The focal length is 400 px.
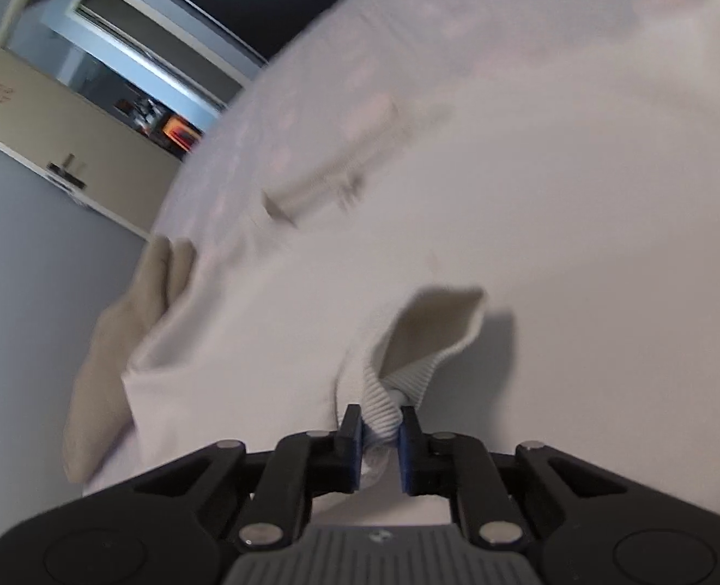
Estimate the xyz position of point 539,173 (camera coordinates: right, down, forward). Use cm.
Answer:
(11.0, -7.6, 22.9)

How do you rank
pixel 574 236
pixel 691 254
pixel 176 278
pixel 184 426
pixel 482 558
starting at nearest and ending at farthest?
1. pixel 482 558
2. pixel 691 254
3. pixel 574 236
4. pixel 184 426
5. pixel 176 278

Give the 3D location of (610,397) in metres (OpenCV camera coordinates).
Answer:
(0.105, 0.043, 0.144)

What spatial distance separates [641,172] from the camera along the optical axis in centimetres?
17.5

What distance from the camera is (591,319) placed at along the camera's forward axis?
166mm

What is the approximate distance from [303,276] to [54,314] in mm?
1797

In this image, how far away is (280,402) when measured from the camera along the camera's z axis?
0.291m

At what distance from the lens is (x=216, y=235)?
0.636 meters

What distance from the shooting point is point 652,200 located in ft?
0.539

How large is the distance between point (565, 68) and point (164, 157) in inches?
114.28

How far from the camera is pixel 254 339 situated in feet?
1.208

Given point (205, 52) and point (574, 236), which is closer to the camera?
point (574, 236)

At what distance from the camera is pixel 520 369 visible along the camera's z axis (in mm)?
181

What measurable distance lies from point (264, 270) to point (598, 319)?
33.5 centimetres

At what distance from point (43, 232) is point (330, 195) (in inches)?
78.20

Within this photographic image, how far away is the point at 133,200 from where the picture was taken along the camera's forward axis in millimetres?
2125

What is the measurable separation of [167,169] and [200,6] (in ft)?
3.756

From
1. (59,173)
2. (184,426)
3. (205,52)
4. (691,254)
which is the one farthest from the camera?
(205,52)

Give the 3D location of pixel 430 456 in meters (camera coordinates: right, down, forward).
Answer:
(0.017, 0.039, 0.091)

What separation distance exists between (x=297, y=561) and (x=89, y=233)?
2326 mm

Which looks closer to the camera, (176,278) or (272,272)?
(272,272)

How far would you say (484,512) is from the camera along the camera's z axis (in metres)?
0.060

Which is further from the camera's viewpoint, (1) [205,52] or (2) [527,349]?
(1) [205,52]
